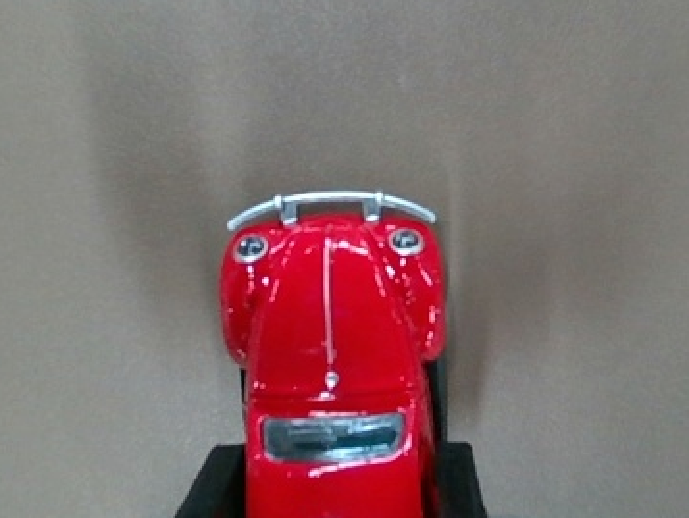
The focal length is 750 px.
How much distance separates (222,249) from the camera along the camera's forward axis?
0.536 ft

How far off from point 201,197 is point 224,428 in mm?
53

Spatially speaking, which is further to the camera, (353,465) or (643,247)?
(643,247)

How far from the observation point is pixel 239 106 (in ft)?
0.511

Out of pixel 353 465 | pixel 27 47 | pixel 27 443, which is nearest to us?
pixel 353 465

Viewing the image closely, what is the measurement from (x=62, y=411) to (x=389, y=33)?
0.364ft

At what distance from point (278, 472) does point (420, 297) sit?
4.0 centimetres

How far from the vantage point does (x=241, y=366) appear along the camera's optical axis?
0.149 m

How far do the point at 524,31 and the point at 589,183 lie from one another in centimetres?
3.5

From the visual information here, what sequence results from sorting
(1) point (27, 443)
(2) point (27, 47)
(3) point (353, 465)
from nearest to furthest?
(3) point (353, 465) → (2) point (27, 47) → (1) point (27, 443)

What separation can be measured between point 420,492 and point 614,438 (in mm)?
56

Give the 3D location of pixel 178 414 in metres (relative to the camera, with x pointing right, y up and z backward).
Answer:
(-0.037, -0.035, -0.173)

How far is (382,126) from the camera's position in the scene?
15.5 cm

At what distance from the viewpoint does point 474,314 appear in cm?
16.4

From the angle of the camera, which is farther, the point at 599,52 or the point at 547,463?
the point at 547,463

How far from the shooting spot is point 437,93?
0.153 m

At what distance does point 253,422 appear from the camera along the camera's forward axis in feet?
0.447

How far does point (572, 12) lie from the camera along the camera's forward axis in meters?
0.148

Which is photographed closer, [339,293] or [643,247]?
[339,293]

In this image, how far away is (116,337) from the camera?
0.169m

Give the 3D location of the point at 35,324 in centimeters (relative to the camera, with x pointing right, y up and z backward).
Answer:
(-6.8, -1.4, -17.0)

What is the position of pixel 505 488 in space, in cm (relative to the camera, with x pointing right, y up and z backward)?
(3.7, -5.2, -17.4)

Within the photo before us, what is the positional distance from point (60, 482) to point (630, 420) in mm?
131
